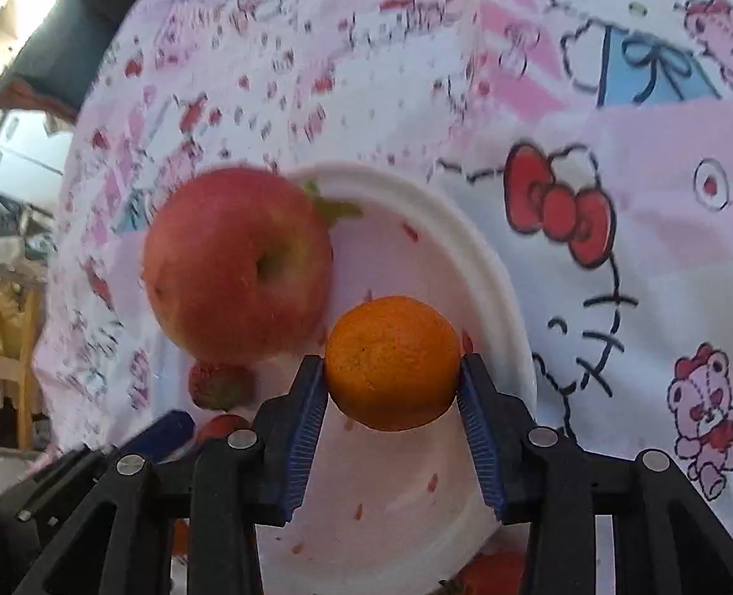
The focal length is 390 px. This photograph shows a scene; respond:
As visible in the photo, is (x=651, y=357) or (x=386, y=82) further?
(x=386, y=82)

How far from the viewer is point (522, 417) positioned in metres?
0.088

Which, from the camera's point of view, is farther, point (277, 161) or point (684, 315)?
point (277, 161)

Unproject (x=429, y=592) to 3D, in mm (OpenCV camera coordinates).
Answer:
(19, 99, 101)

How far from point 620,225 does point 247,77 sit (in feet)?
0.804

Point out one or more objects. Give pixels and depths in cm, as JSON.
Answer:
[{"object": "mandarin", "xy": [392, 362], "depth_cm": 11.2}]

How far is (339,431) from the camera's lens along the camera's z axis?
0.163 meters

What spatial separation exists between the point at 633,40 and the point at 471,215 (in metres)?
0.101

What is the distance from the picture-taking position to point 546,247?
118mm

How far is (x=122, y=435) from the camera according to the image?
0.777 feet

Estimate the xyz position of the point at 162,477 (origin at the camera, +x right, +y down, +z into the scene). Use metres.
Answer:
(-0.046, 0.041, 0.073)

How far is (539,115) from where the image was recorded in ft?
0.383

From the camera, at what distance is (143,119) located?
0.947ft

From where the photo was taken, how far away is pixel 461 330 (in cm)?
13.6

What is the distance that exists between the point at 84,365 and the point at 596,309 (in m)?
0.375

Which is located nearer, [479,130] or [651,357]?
[651,357]

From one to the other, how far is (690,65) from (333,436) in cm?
21.3

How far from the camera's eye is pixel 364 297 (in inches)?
6.58
